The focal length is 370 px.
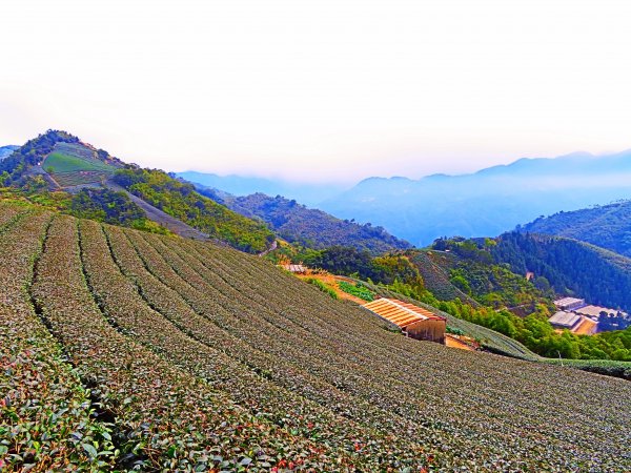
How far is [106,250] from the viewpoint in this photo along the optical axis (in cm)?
1867

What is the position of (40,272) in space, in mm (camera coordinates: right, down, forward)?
(-8913, 1176, 12109)

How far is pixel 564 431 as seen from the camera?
8656 millimetres

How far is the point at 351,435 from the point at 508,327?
3581 centimetres

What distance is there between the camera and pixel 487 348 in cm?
2477

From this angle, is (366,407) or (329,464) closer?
(329,464)

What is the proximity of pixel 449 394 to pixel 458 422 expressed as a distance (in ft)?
8.18

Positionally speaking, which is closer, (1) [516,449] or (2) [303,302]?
(1) [516,449]

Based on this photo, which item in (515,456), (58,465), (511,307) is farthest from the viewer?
(511,307)

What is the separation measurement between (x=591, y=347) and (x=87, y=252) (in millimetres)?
37613

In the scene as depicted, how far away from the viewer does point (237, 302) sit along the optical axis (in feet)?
55.8

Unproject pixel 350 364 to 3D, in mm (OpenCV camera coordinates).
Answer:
(1040, 3772, 11031)

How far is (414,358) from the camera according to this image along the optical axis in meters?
14.2

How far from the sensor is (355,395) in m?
8.13

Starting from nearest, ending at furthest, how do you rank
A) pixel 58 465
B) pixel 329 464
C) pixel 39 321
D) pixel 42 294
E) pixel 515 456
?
pixel 58 465 < pixel 329 464 < pixel 515 456 < pixel 39 321 < pixel 42 294

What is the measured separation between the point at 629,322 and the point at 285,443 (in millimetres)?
101903

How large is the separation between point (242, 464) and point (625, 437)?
33.7ft

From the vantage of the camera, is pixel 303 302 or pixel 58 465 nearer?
pixel 58 465

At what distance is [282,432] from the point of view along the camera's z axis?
15.5 ft

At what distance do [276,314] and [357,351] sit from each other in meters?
4.78

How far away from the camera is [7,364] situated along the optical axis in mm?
4566

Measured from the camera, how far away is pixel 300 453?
4051 mm

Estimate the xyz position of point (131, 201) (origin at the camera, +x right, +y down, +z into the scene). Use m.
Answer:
(-32.32, -6.21, 65.81)
